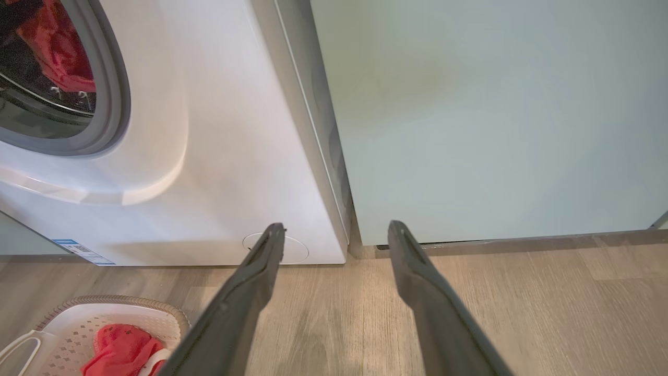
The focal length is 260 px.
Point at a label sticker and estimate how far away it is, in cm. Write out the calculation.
Position in the image: (68, 243)
Edge pixels: (59, 239), (107, 265)
Apparent size = √((107 − 59)² + (265 − 239)²) = 55 px
Actual size ≈ 10.6 cm
Distance = focal length × actual size / apparent size = 260 × 10.6 / 55 = 50.1 cm
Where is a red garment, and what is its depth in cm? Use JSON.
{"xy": [123, 345], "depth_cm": 38.9}
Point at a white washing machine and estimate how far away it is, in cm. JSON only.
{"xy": [170, 154], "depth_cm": 30.3}
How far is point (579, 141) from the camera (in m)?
0.239
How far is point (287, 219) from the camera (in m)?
0.359
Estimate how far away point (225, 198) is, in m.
0.333
